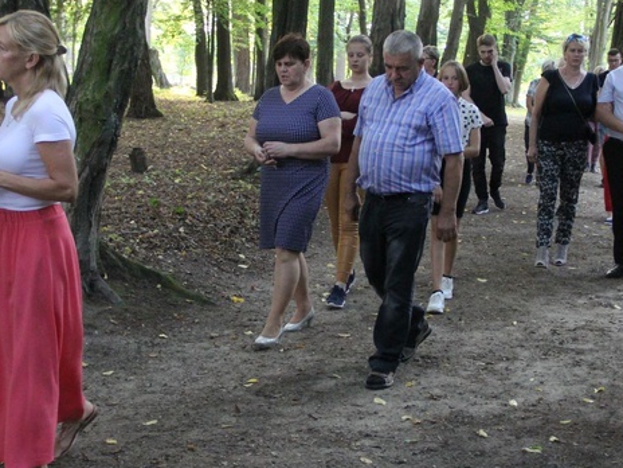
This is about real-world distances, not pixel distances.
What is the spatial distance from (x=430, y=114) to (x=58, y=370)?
294cm

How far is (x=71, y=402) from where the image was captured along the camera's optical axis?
15.6 ft

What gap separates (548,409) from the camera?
5743mm

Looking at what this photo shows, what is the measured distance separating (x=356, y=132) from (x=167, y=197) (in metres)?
5.96

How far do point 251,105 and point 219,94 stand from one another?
74.4 inches

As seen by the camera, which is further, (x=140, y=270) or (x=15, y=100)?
(x=140, y=270)

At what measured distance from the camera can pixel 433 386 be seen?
6237 millimetres

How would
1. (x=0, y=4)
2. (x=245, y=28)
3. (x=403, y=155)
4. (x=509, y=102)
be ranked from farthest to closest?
(x=509, y=102), (x=245, y=28), (x=0, y=4), (x=403, y=155)

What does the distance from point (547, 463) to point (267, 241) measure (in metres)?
2.84

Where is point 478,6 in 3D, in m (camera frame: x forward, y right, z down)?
(33.18, 5.57, -7.57)

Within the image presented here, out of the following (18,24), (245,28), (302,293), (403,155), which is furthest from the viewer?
(245,28)

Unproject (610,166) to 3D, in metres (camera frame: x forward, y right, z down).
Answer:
(9.42, 2.84, -0.64)

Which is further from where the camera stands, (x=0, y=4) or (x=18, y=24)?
(x=0, y=4)

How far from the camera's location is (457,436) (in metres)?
5.34

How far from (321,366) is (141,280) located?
2455 millimetres

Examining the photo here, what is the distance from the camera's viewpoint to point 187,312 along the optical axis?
8224 millimetres

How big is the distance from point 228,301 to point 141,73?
1405 centimetres

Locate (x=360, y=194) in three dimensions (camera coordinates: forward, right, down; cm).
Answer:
(916, 45, -36)

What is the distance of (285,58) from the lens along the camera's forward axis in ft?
22.6

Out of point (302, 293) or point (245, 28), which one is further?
point (245, 28)

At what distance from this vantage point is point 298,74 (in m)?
6.93

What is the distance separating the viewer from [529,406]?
5803 mm

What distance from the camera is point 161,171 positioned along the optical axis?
14650 mm
